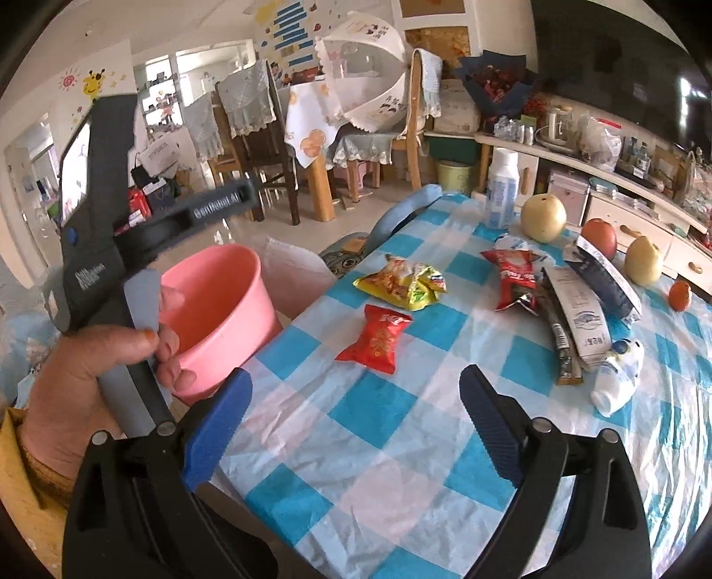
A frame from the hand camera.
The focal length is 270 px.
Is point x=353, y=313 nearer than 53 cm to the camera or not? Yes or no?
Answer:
yes
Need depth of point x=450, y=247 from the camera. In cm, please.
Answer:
37.8
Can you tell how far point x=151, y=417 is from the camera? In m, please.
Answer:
0.116
